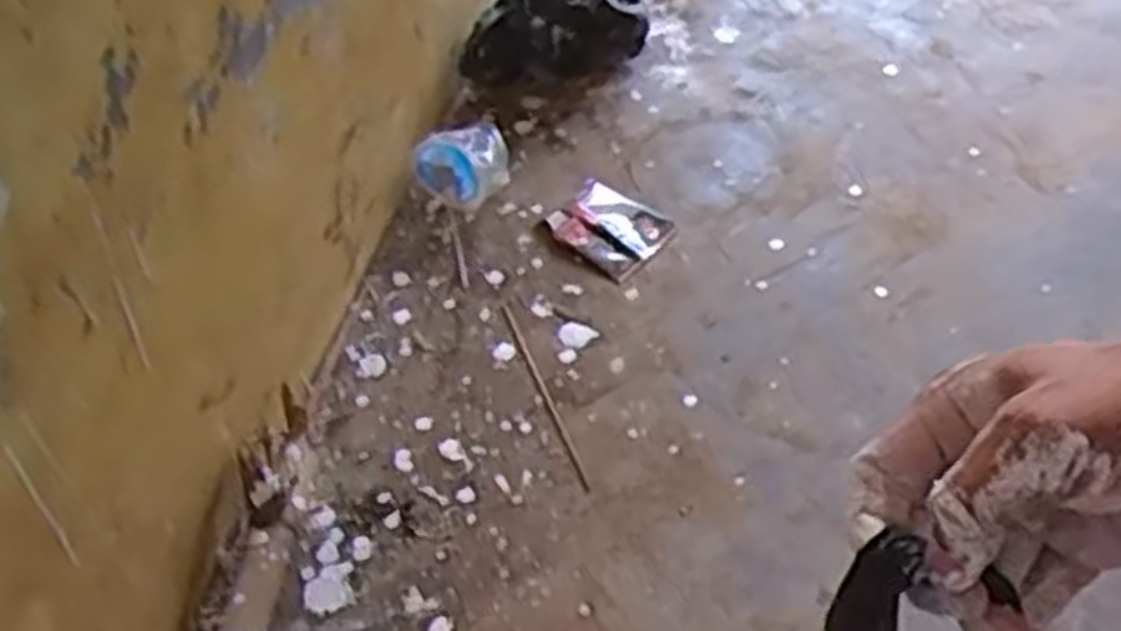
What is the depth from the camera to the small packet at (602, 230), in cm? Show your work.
Edges: (543, 220), (675, 232)
Actual size parallel to the image plane ~ 11.5 cm
Apparent size = sqrt((675 - 543)**2 + (232 - 220)**2) = 133 px
Focal length ~ 1110 px
Depth = focal length * actual size / apparent size = 1110 * 11.5 / 133 = 96.0 cm
